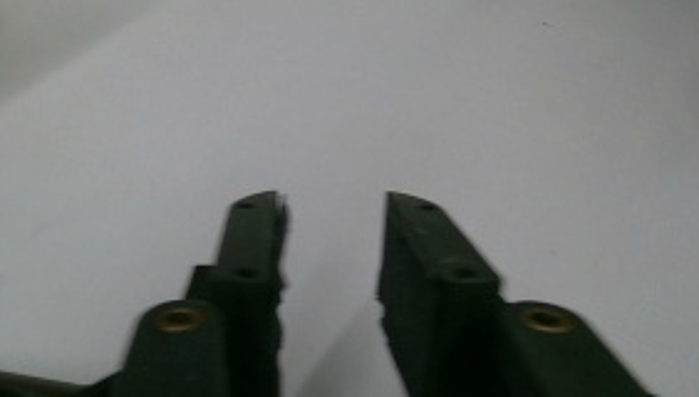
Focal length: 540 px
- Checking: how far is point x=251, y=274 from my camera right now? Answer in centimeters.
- 7.9cm
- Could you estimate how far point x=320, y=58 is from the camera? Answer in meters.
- 0.201m
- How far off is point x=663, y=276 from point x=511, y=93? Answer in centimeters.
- 8.0cm
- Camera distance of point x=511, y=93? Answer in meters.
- 0.202m
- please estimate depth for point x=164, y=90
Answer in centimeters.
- 18.1cm
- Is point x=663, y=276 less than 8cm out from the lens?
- no
